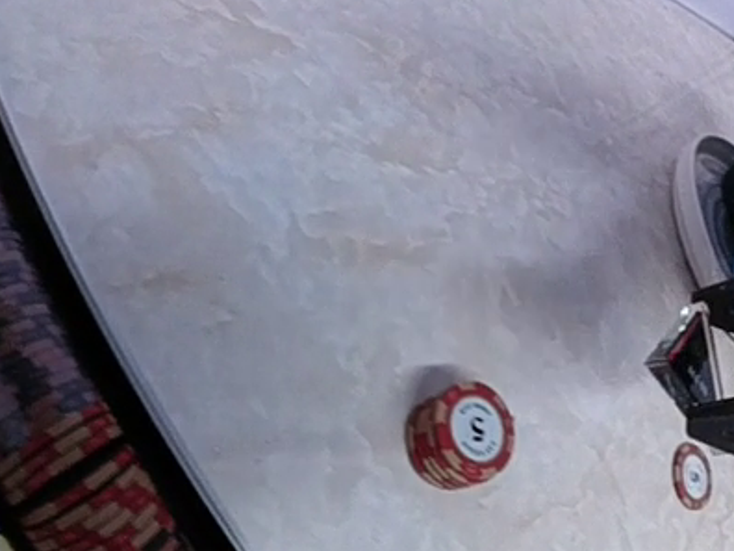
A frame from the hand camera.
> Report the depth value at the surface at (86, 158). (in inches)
8.9 in.
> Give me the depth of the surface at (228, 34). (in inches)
11.1 in.
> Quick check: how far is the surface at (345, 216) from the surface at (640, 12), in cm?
43.5 cm.
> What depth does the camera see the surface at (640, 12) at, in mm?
545 mm.
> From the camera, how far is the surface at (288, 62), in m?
0.295 m.
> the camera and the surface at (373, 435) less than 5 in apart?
No.
